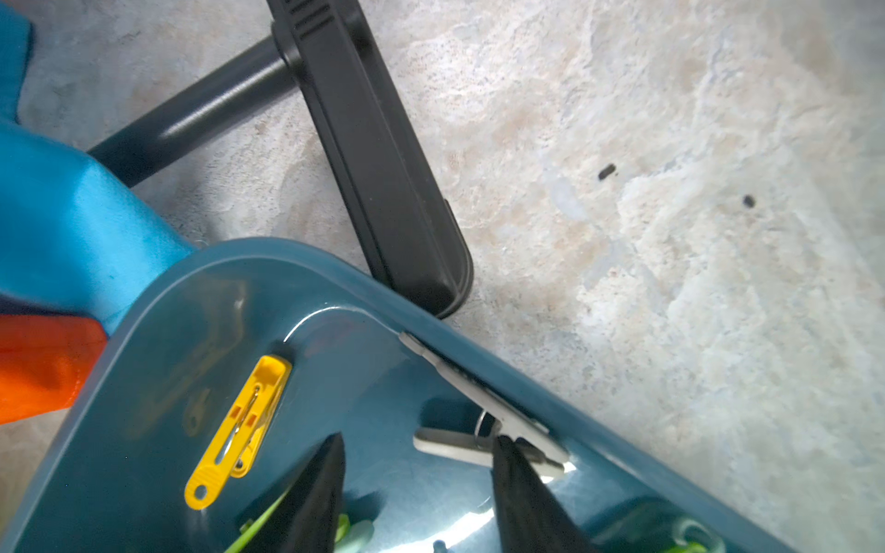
1. Approaching the white clothespin @ (455,447) to sweep it over to the yellow clothespin @ (236,431): come at it from the right or left, in camera terms?
right
2. A curtain drawn sideways across the camera's view hides the white clothespin @ (455,447) sooner than the yellow clothespin @ (236,431). Was it drawn from the left or right?
right
